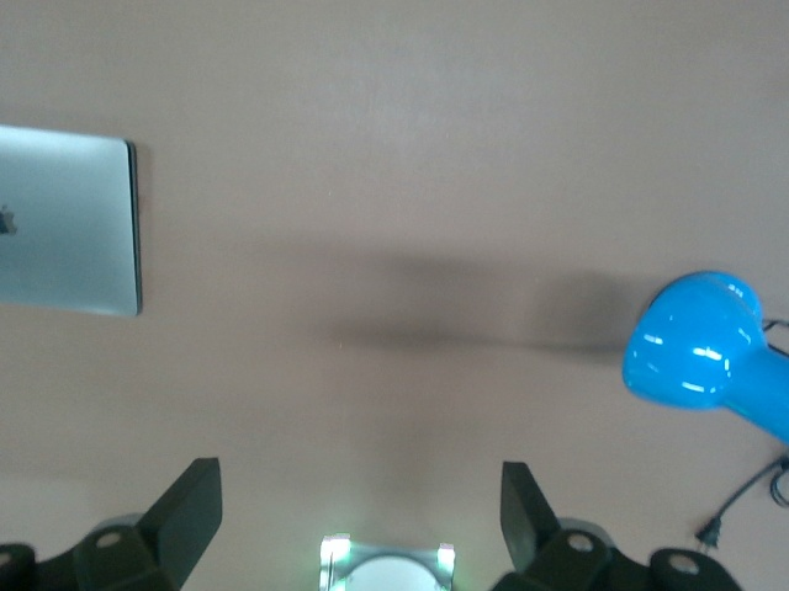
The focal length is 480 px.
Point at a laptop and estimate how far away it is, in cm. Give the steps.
Pixel: (69, 240)
Opposite edges: (70, 133), (70, 308)
Size in pixels = 308 - 133 = 175 px
Physical size ≈ 21.0 cm
Distance from the camera = focal length * physical size / size in pixels = 480 * 21.0 / 175 = 57.6 cm
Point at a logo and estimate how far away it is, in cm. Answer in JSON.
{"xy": [6, 218], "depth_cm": 56.0}
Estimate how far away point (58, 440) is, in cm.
65.2
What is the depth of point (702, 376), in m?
0.351
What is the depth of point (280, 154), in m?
0.542
